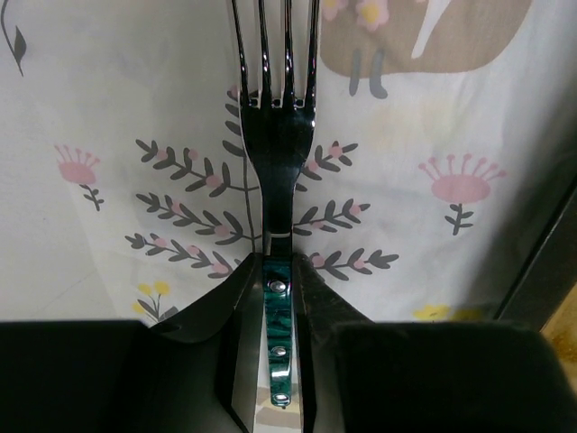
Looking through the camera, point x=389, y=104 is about 4.1 inches away.
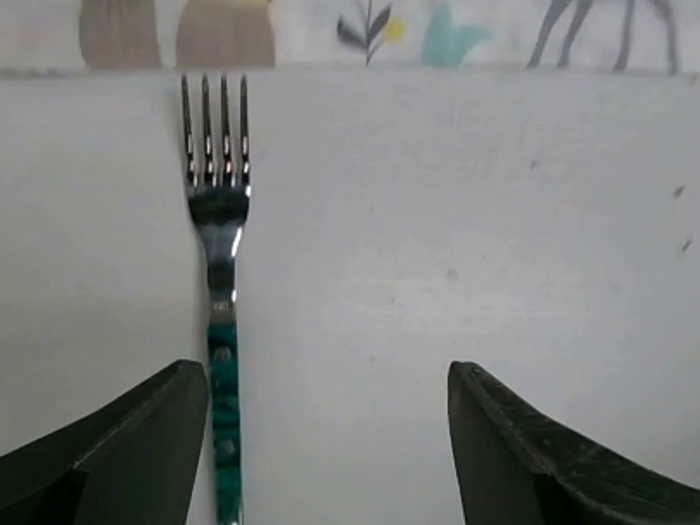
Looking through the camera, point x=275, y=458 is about 12.1 inches away.
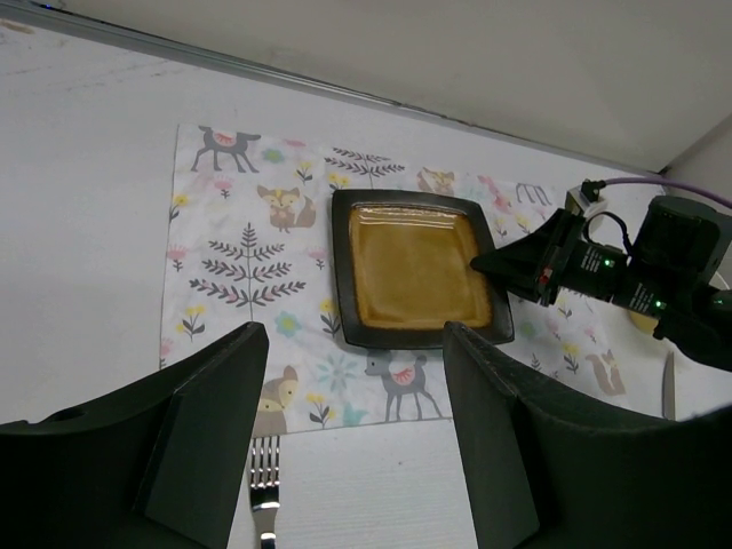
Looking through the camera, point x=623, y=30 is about 24.6 inches away.
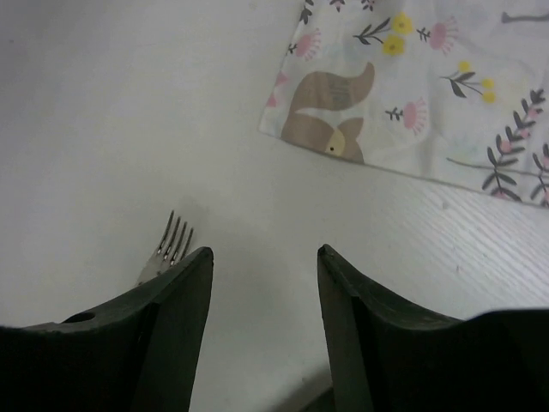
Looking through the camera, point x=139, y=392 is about 2.8 inches away.
